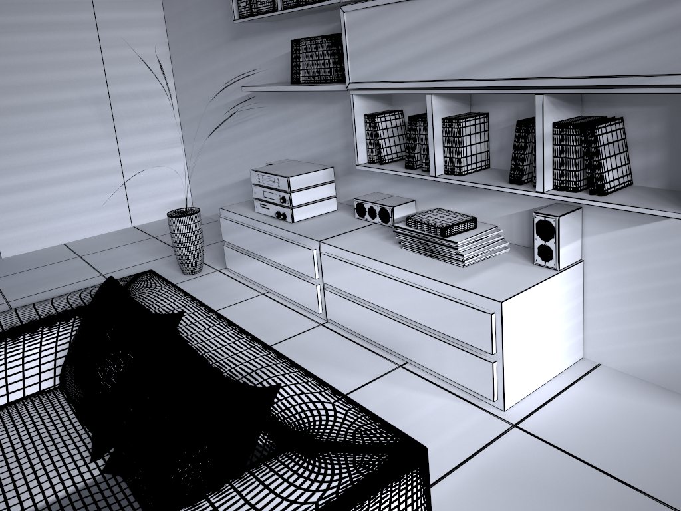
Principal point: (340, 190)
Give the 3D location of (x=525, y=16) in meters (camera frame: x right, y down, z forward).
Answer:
(0.66, -0.62, 2.10)

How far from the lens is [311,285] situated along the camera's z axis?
3121mm

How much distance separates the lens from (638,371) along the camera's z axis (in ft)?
7.76

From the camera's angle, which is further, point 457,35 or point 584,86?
point 457,35

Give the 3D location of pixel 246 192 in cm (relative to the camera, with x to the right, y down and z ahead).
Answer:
(-76, 2, 476)

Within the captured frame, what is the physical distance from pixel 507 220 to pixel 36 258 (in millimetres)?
3762

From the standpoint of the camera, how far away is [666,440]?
2.00m

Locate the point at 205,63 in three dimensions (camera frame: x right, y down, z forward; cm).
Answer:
(-111, -105, 485)

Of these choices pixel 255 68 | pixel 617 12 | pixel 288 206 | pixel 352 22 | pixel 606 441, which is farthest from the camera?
pixel 255 68

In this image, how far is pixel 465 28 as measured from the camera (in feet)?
7.59

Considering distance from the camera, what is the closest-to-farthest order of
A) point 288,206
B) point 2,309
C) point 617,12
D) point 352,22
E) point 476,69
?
point 617,12
point 476,69
point 352,22
point 288,206
point 2,309

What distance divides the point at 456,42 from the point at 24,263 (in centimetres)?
384

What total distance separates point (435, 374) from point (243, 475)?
4.72 feet

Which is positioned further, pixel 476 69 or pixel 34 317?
pixel 476 69

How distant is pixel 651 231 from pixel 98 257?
387 centimetres

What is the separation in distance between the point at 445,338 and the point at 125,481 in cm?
133

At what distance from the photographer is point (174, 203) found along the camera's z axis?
559cm

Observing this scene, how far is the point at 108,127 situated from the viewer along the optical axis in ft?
16.8

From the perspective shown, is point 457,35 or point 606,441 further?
point 457,35

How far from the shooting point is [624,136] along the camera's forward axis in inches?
85.6

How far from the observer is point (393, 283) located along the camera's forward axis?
2.56 m

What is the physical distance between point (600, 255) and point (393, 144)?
1140 mm

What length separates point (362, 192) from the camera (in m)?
3.54
